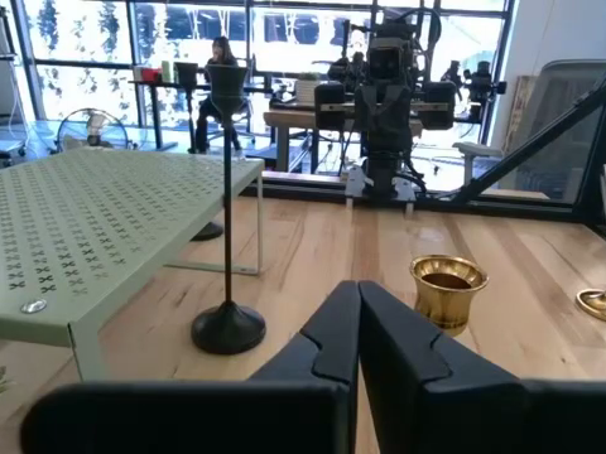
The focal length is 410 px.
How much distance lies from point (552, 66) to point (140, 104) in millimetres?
3265

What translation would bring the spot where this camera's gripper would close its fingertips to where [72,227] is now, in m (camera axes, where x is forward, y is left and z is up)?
(0.151, 0.158, 0.020)

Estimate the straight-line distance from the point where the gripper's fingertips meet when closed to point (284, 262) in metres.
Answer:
0.41

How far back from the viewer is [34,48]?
3.67m

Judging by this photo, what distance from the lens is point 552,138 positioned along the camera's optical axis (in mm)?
666

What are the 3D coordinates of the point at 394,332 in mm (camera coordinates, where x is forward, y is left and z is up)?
(74, -17, -19)

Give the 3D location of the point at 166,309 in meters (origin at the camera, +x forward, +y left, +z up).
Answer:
(0.417, 0.137, -0.083)

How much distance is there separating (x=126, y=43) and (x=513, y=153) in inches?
144.60

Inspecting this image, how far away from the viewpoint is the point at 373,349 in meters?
0.08

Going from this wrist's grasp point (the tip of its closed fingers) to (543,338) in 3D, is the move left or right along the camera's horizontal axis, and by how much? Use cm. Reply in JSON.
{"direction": "right", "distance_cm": 22.3}

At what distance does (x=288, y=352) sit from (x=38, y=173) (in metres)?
0.38

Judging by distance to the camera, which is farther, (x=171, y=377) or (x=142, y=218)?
(x=171, y=377)

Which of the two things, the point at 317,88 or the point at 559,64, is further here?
the point at 559,64

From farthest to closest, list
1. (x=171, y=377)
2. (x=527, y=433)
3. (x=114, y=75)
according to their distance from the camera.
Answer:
(x=114, y=75), (x=171, y=377), (x=527, y=433)

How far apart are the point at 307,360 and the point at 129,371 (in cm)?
31.8

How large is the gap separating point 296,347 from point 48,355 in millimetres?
361

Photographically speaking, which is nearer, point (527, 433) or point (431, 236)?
point (527, 433)

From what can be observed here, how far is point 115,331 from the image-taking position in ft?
1.25

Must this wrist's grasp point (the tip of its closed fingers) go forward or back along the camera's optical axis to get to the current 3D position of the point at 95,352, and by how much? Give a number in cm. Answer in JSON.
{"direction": "forward", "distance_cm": 7.1}

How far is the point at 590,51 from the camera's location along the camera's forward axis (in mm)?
2352

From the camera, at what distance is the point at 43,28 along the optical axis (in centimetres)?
360.2

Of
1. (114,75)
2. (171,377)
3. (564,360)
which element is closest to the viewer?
(171,377)

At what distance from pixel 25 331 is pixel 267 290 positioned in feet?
0.97

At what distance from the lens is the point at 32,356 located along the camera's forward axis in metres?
0.35

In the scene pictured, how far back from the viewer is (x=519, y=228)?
66.0 centimetres

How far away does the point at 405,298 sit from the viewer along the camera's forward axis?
45.2cm

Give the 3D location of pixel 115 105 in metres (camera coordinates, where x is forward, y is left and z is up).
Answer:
(3.695, 1.654, 1.078)
